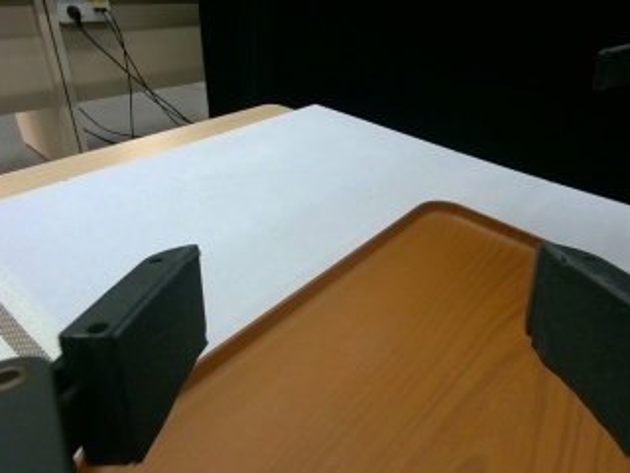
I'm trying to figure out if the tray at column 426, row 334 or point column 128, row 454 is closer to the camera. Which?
Point column 128, row 454.

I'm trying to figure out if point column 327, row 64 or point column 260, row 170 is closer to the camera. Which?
Point column 260, row 170.

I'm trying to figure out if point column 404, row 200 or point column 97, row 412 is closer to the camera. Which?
Point column 97, row 412.

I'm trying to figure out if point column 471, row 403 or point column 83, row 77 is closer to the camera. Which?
Point column 471, row 403.

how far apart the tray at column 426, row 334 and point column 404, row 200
Approximately 0.198m.

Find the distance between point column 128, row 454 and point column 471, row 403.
Approximately 0.233m.

